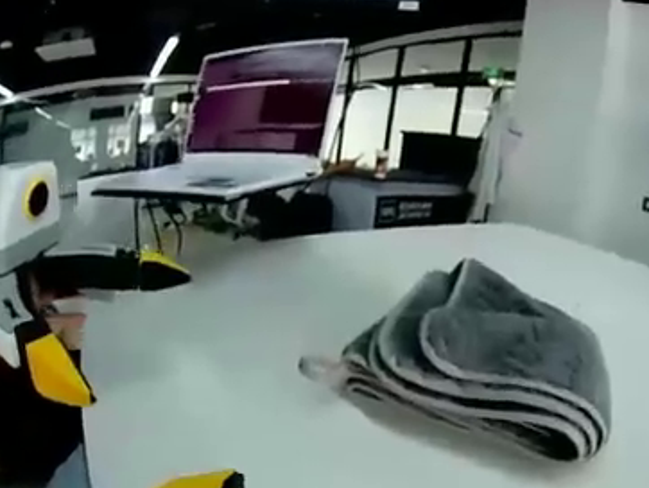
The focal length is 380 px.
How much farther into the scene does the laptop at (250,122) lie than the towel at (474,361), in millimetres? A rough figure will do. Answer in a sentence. In this image, the laptop at (250,122) is behind the towel at (474,361) by roughly 492 millimeters.
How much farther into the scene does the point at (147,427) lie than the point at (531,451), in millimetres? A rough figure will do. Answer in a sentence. In this image, the point at (147,427) is behind the point at (531,451) by roughly 41 millimeters.
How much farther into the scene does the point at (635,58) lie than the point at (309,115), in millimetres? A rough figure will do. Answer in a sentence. In this image, the point at (635,58) is behind the point at (309,115) by roughly 1184 millimeters.
